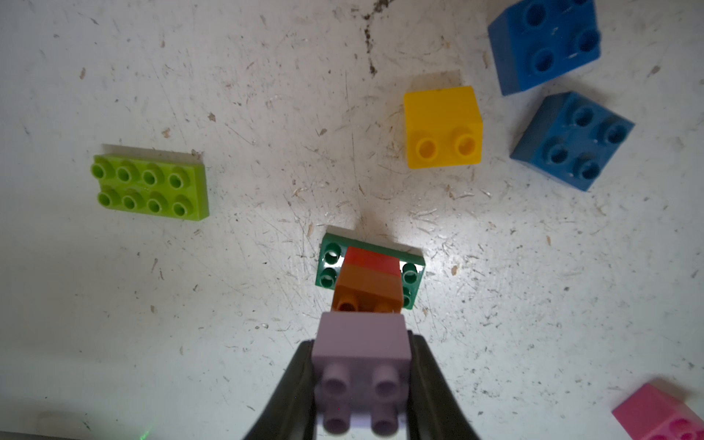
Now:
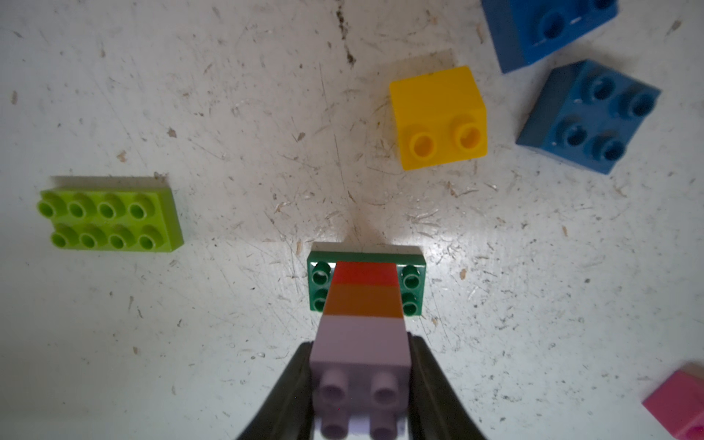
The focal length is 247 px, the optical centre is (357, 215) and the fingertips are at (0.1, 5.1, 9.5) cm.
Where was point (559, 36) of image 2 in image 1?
[549, 70]
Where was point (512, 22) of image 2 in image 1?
[511, 54]
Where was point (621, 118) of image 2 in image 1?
[598, 143]
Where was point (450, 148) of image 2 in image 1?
[449, 153]
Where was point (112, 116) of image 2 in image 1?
[163, 98]
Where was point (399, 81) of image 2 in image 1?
[412, 93]
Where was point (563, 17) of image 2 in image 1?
[553, 54]
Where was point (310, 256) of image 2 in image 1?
[324, 237]
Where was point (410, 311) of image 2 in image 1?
[405, 304]
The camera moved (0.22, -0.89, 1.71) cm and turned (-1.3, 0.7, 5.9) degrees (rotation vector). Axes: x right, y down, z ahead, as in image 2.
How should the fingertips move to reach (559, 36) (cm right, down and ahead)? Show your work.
Match in image 1: (549, 70)
Lens distortion: small
Corrected for the turn = (549, 70) rotated by (1.3, -0.7, -5.9) degrees = (531, 45)
Parallax in x = 531 - 559 = -28 px
Pixels from centre = 531 - 357 = 174 px
Depth = (focal length * move right - pixels from centre * move ahead) / parallax = (247 * 0.22 - 174 * 1.71) / (-28) = (54.34 - 297.54) / (-28) = -243.2 / (-28) = 8.7 cm
Right of the camera ~ 7.1 cm
Down from the camera ~ -5.9 cm
From the fingertips = (right, down, depth) - fingertips = (7.1, -5.9, 8.7) - (0.1, 5.1, 9.5) = (7.0, -11.0, -0.8) cm
Would closing now pinch that exact spot? no
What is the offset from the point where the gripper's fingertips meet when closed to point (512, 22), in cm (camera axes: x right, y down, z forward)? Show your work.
Match in image 1: (511, 54)
Lens distortion: small
Corrected for the turn = (511, 54) rotated by (1.3, -0.7, -5.9) degrees = (492, 32)
Parallax in x = 492 - 512 = -20 px
Pixels from centre = 492 - 357 = 135 px
Depth = (focal length * move right - pixels from centre * move ahead) / parallax = (247 * 0.22 - 135 * 1.71) / (-20) = (54.34 - 230.85) / (-20) = -176.51 / (-20) = 8.8 cm
Right of the camera ~ 5.5 cm
Down from the camera ~ -6.5 cm
From the fingertips = (right, down, depth) - fingertips = (5.5, -6.5, 8.8) - (0.1, 5.1, 9.5) = (5.4, -11.6, -0.7) cm
Would closing now pinch that exact spot? no
